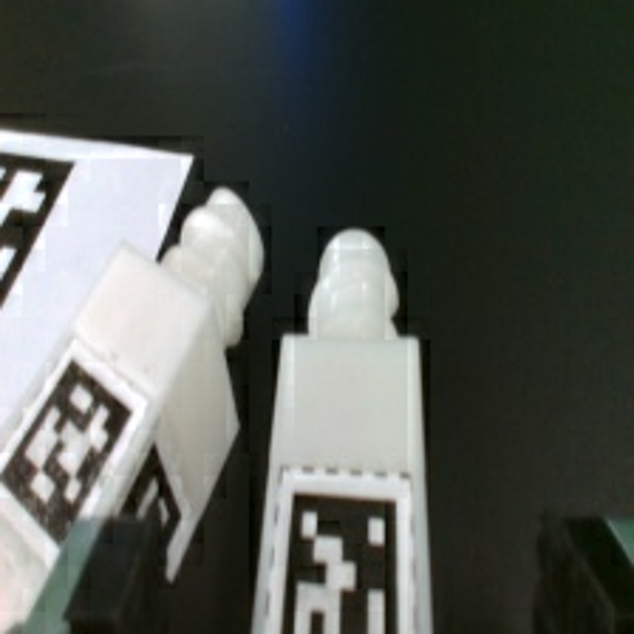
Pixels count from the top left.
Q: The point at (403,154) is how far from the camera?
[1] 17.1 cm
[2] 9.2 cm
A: [1]
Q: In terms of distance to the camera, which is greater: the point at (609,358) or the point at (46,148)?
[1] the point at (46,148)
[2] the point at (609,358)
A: [1]
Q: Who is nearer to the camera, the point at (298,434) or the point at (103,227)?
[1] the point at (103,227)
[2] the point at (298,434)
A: [2]
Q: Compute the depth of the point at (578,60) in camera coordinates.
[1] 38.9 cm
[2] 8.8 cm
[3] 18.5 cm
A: [3]
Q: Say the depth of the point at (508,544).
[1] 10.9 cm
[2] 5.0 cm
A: [1]
